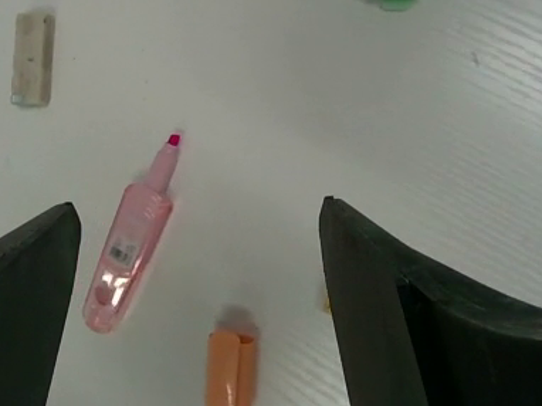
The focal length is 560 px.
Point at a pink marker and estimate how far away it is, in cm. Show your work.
Pixel: (145, 210)
Endpoints: (96, 330), (175, 133)
Size in pixels = √((175 - 96)² + (330 - 133)²) = 212 px
Actual size ≈ 11.4 cm
Depth = focal length × actual size / size in pixels = 560 × 11.4 / 212 = 30.1 cm
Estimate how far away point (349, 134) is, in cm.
26.6
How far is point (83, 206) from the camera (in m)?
0.317
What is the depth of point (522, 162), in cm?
23.9
